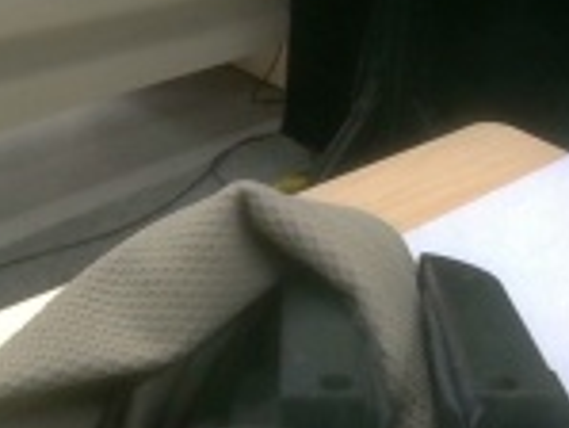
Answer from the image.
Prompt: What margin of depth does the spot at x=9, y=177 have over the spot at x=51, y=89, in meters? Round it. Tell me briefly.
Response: By about 0.3 meters.

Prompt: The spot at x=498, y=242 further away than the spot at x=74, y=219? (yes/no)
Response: No.

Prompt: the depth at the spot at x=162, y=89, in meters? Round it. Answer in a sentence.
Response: It's roughly 2.2 meters from the lens.

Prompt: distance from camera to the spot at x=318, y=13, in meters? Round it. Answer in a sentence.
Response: It's roughly 1.5 meters from the lens.

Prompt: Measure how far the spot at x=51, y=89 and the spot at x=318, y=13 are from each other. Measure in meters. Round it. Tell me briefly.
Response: About 0.5 meters, straight-line.

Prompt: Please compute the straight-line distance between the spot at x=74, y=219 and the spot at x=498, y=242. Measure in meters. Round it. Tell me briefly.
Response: Straight line: 1.4 meters.

